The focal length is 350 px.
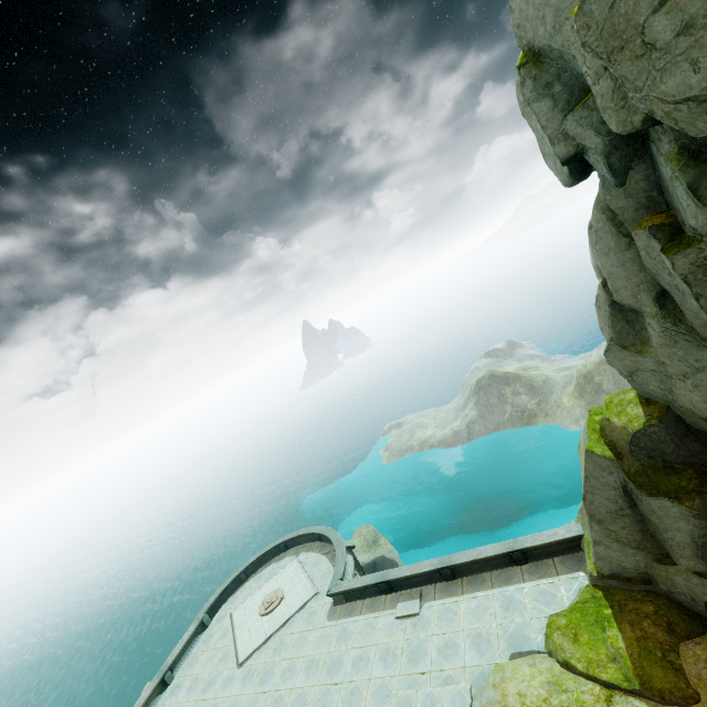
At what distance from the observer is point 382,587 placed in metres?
19.5

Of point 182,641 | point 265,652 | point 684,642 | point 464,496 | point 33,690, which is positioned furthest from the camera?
point 33,690

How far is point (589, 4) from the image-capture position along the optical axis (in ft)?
15.9

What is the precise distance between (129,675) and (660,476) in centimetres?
7394

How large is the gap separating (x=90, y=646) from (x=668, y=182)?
365 feet

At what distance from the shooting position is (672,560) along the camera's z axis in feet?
38.8

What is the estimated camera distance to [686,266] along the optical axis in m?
6.95

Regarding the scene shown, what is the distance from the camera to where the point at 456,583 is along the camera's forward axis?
17812 mm

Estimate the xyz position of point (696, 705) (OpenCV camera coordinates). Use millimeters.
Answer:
(9286, 9525, 9570)

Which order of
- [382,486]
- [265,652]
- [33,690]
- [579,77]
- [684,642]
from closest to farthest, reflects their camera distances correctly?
1. [579,77]
2. [684,642]
3. [265,652]
4. [382,486]
5. [33,690]

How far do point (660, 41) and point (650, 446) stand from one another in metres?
12.1

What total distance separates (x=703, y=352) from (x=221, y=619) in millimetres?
31305

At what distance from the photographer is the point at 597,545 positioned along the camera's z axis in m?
13.4

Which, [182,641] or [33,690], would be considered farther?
[33,690]

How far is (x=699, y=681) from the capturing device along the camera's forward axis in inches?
392

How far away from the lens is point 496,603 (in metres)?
15.8

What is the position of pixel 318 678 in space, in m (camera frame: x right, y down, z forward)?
(-1.67, 15.66, 17.02)

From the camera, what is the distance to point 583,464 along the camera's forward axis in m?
13.2

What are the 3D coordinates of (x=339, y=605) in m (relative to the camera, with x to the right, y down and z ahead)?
(-0.81, 14.74, 20.64)

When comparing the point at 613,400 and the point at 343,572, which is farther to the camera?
the point at 343,572

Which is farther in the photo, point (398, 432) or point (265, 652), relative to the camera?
point (398, 432)

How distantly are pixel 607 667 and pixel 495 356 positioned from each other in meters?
60.1

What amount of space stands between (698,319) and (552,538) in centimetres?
1244
